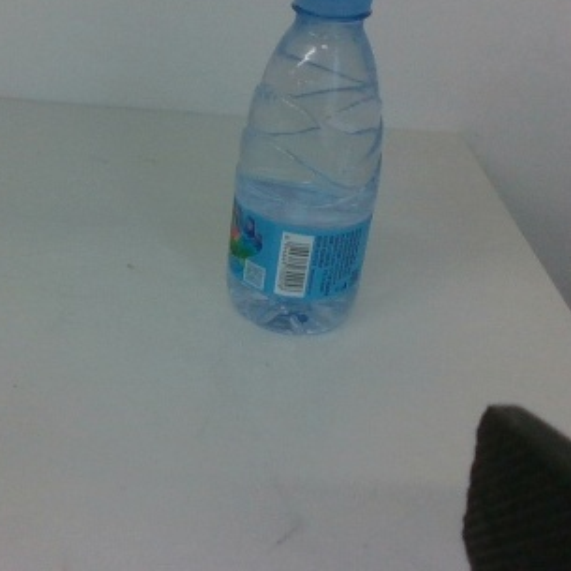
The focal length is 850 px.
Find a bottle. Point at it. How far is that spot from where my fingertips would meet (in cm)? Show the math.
Where the fingertips would meet: pixel (234, 457), depth ≈ 11.9 cm
Bottle: pixel (309, 160), depth ≈ 37.1 cm
Ahead = object depth - fingertip depth = 37.1 - 11.9 = 25.2 cm
Right of the fingertips ≈ 4.7 cm
Down from the fingertips ≈ -6.3 cm
Straight-line distance = sqrt(ahead^2 + right^2 + down^2) = sqrt(25.2^2 + 4.7^2 + (-6.3)^2) = 26.4 cm
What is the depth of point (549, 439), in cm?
10.2
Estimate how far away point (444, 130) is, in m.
0.651
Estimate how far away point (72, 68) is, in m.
0.630
